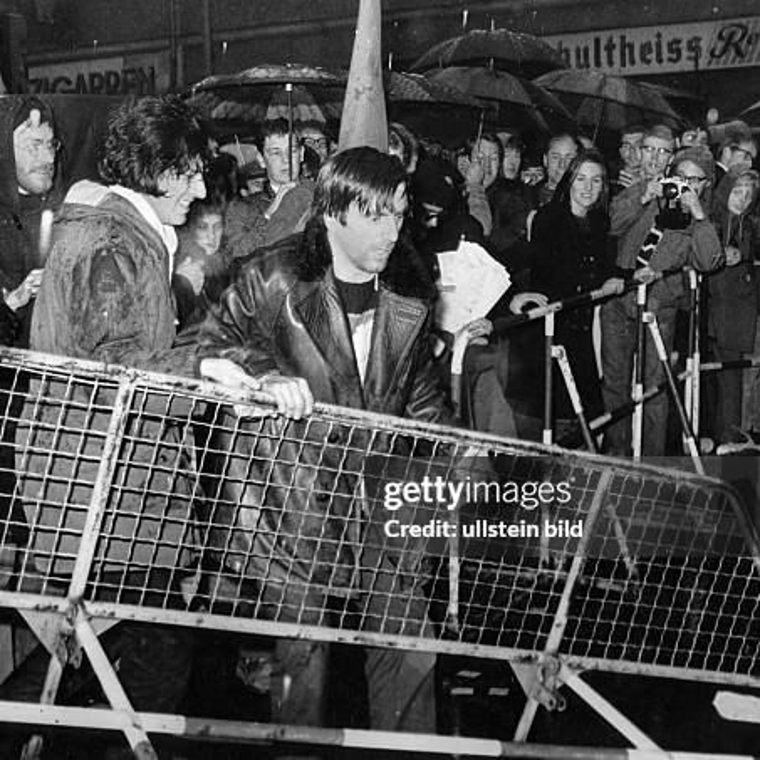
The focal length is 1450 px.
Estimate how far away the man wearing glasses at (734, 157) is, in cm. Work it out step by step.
Opposite edges: (750, 133), (718, 183)
Physical span ≈ 37.1 cm
Apparent span = √((750 - 718)² + (183 - 133)²) = 59 px
Depth = focal length × physical span / apparent span = 1450 × 37.1 / 59 = 911.8 cm
